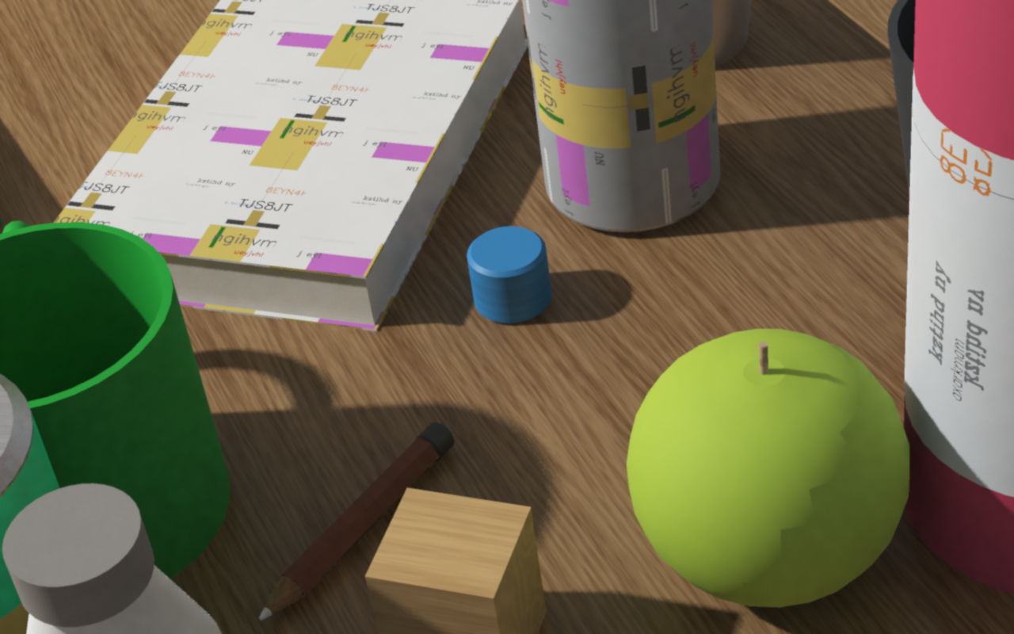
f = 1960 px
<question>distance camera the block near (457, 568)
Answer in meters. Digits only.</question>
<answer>0.546</answer>
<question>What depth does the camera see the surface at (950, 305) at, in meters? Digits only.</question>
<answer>0.525</answer>
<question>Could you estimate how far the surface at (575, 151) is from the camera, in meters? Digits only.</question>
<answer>0.701</answer>
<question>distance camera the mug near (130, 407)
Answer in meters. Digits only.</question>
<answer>0.573</answer>
